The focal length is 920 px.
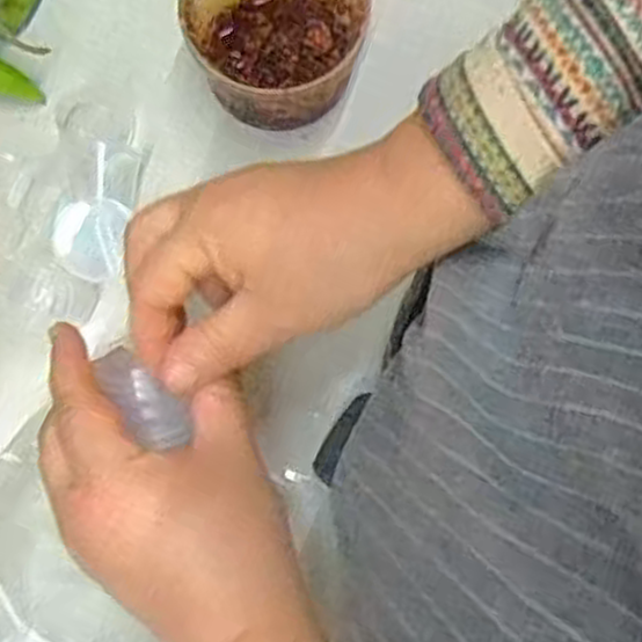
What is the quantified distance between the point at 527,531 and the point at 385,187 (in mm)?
136

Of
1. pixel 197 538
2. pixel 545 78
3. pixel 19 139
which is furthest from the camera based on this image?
pixel 19 139

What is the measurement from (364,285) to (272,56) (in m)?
0.202

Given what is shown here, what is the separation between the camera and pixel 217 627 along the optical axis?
0.315 meters

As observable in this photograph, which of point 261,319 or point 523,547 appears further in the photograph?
point 261,319

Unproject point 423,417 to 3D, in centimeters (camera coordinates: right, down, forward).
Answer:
(3.1, 2.9, 27.7)

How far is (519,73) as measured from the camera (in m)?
0.289

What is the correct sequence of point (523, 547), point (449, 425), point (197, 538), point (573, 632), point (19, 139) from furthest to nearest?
point (19, 139)
point (197, 538)
point (449, 425)
point (523, 547)
point (573, 632)

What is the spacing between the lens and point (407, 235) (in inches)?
12.22

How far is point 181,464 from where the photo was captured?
0.329 m

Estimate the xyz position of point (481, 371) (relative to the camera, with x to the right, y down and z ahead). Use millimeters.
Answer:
(47, 15, 274)

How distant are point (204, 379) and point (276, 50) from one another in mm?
214

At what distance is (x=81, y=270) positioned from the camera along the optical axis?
1.410 feet

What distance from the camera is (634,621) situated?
0.589 feet

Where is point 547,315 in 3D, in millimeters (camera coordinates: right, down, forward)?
(64, -2, 261)

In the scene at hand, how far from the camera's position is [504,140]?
0.952 feet

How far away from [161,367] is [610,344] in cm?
17.2

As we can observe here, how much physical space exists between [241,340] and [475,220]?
0.092 meters

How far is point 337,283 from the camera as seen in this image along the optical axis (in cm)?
32.0

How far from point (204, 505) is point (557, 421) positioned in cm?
14.3

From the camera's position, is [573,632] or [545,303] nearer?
[573,632]

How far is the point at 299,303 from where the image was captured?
324 millimetres

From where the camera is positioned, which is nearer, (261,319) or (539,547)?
(539,547)
